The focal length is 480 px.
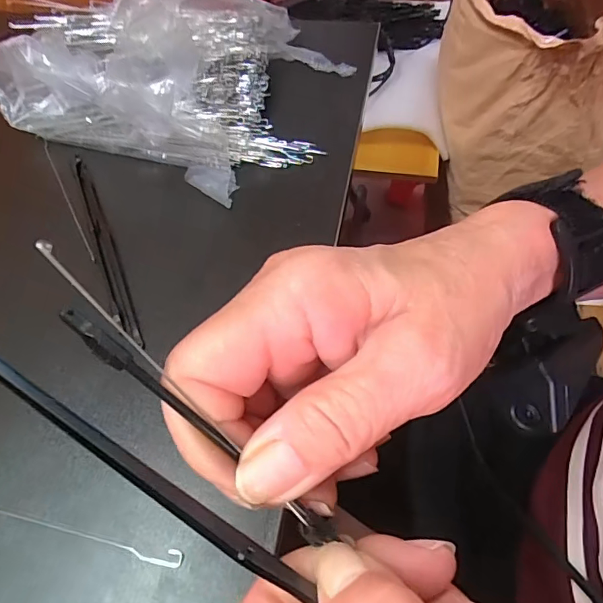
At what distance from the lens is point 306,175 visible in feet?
1.174

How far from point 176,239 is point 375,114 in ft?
1.843

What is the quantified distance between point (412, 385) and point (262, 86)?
33.4 cm

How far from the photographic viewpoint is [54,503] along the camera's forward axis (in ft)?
0.703

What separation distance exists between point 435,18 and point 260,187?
2.729 feet

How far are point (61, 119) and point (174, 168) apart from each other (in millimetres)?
106

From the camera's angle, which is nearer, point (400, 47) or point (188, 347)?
point (188, 347)

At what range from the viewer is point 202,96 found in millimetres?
373

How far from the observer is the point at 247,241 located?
0.381 meters

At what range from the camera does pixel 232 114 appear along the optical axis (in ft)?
1.238

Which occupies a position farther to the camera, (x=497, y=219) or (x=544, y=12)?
(x=544, y=12)

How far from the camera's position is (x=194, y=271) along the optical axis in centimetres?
38.6

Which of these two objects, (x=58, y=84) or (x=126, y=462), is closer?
(x=126, y=462)

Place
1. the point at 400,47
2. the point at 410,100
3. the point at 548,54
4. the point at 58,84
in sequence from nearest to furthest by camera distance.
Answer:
the point at 58,84
the point at 548,54
the point at 410,100
the point at 400,47

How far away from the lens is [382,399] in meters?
0.125

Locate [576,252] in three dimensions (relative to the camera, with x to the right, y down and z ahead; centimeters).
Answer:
(10.1, -1.8, 17.5)

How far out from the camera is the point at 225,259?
1.263ft

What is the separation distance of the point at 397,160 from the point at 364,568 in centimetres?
72.4

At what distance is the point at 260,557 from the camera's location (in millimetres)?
125

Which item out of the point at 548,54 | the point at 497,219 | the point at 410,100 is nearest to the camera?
the point at 497,219

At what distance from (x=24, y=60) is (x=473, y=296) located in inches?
14.07

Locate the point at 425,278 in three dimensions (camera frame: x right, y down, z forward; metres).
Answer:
(0.037, -0.007, 0.141)

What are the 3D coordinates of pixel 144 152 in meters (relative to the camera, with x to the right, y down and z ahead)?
(-0.121, -0.115, 0.367)
